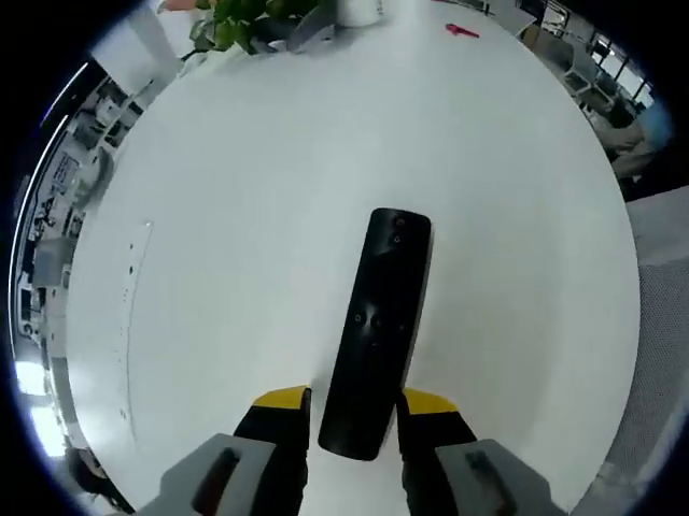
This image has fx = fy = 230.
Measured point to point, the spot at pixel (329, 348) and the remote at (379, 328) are 4 cm apart.
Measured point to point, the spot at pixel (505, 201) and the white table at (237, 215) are 22 cm apart.
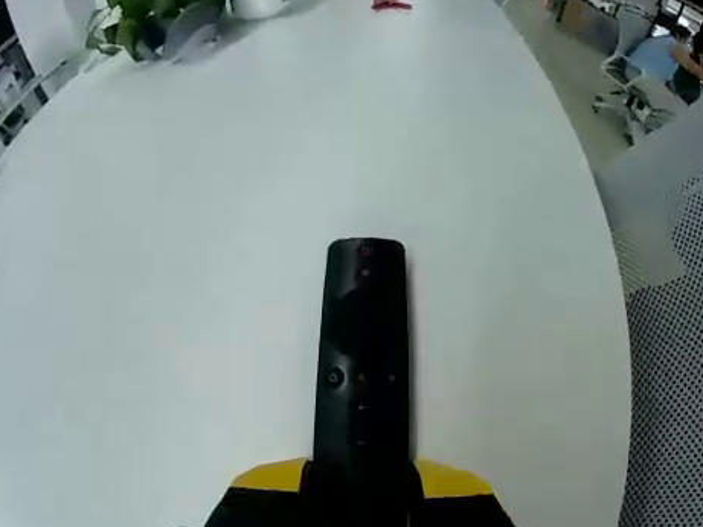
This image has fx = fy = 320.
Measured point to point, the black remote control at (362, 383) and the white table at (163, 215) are 18 cm apart.
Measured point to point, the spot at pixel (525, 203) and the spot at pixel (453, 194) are 5 cm apart.
